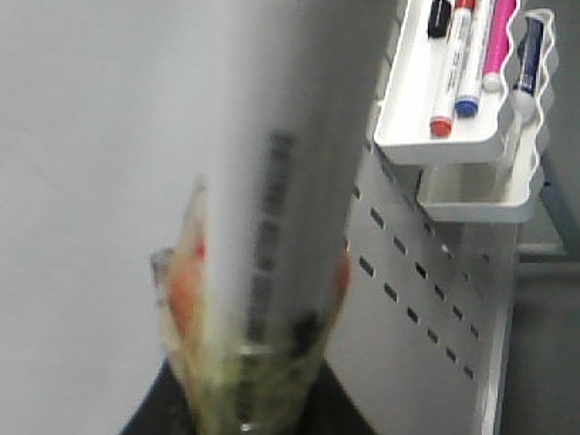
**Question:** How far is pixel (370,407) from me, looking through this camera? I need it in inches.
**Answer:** ~18.8 in.

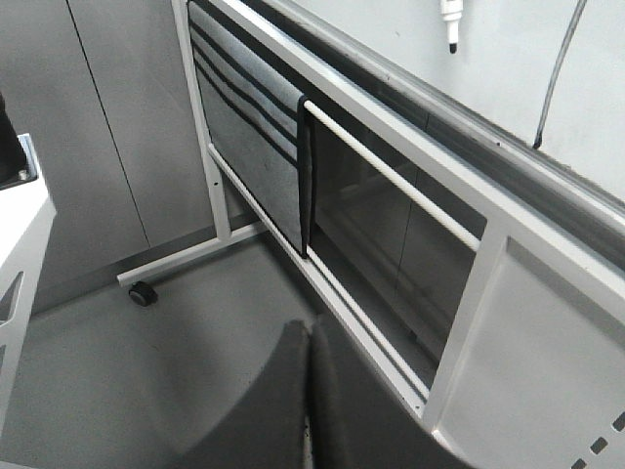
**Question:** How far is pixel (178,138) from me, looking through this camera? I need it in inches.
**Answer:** ~40.5 in.

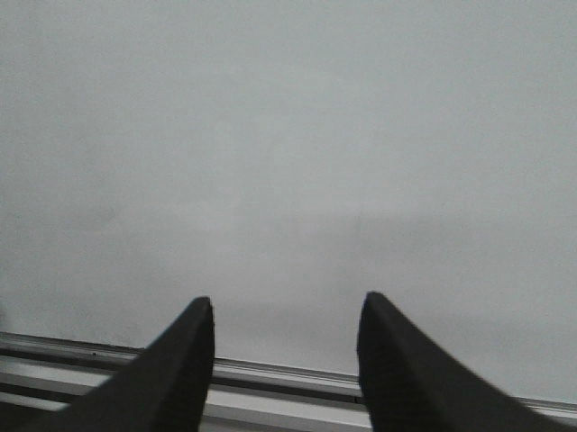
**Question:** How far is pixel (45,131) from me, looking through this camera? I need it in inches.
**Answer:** ~11.3 in.

